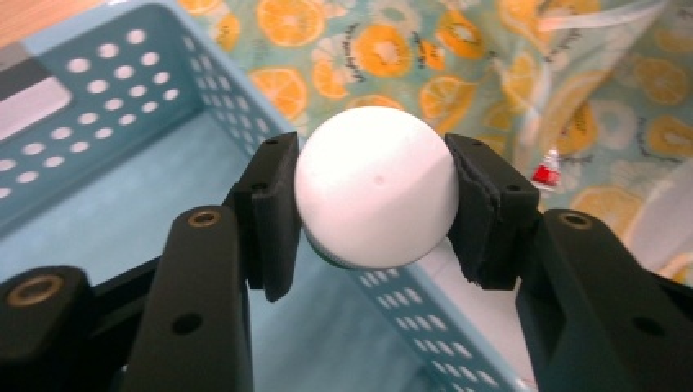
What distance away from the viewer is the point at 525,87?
0.545ft

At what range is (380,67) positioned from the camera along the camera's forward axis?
0.27 m

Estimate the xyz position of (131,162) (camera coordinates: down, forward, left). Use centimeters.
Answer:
(-2.1, 22.3, 13.6)

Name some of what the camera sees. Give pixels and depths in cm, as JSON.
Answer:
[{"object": "blue perforated basket", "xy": [107, 123], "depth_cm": 20.1}, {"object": "fruit-print cloth bag", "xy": [491, 90], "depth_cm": 18.7}, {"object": "white ball", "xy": [376, 187], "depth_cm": 7.6}]

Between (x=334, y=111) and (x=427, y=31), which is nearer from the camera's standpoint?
(x=334, y=111)

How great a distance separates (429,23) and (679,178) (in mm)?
230

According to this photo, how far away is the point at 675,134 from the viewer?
0.29 m

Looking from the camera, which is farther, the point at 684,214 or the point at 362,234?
the point at 684,214

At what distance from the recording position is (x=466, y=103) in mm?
196

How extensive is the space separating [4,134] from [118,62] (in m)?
0.06

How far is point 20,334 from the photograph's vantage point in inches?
1.77

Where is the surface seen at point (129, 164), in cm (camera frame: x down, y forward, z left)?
(-2.0, 22.2, 13.6)

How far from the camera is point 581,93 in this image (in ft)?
0.60

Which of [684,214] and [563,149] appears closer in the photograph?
[563,149]

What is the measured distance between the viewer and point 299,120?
24.3 centimetres

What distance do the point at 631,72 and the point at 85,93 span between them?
40.1cm

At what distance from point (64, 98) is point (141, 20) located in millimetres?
55

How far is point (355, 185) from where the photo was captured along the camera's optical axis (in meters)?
0.08
